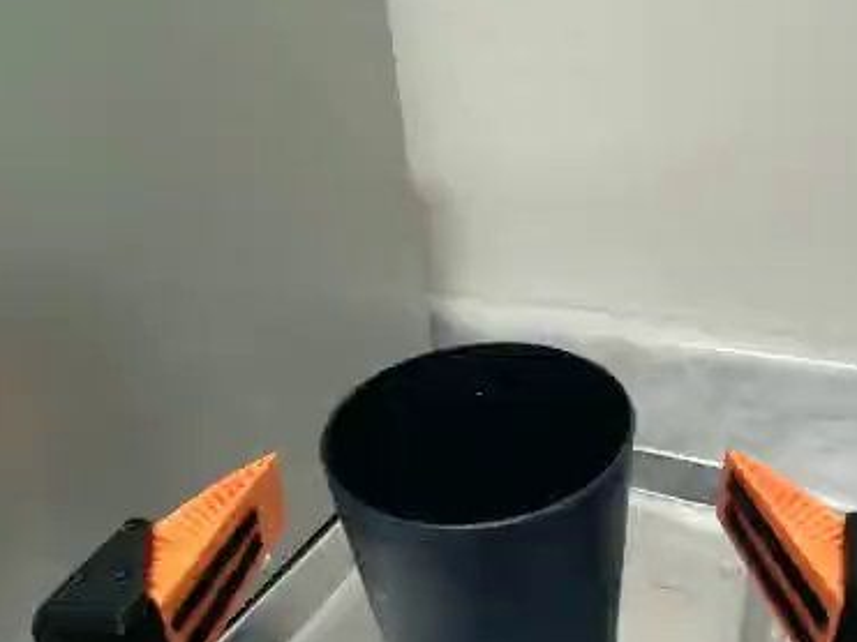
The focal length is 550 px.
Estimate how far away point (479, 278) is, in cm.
43.6
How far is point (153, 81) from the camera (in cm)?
19.8
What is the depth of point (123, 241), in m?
0.197
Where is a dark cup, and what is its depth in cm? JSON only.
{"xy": [479, 460], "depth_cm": 20.5}
